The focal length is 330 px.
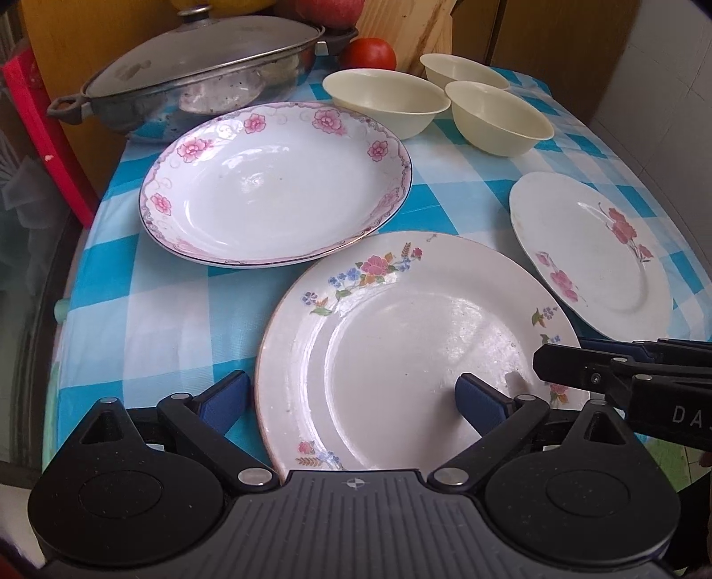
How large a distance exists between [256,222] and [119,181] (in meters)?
0.17

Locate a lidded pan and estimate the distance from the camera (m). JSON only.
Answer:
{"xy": [200, 67], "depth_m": 0.189}

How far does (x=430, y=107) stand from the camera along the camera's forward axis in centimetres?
27.4

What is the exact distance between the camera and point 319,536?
4.4 cm

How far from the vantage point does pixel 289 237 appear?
7.75 inches

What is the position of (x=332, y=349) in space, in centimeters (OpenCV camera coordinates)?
(-1.1, 2.3, 16.0)

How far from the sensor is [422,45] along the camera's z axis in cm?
34.2

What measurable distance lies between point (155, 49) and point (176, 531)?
354 mm

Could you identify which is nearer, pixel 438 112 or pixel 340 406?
pixel 340 406

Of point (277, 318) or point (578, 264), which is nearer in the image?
point (277, 318)

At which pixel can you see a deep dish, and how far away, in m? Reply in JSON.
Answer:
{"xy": [276, 183], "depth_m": 0.225}

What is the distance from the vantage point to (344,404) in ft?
0.49

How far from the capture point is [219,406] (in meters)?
0.11

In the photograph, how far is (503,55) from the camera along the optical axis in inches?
17.20

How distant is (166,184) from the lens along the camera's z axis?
0.20 m

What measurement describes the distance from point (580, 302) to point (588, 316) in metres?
0.01

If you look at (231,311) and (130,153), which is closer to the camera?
(231,311)

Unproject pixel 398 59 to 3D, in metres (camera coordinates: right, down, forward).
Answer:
(0.058, -0.326, 0.360)

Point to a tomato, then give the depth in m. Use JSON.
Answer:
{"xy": [370, 54], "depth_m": 0.312}

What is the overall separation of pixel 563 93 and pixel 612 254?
22.37 inches
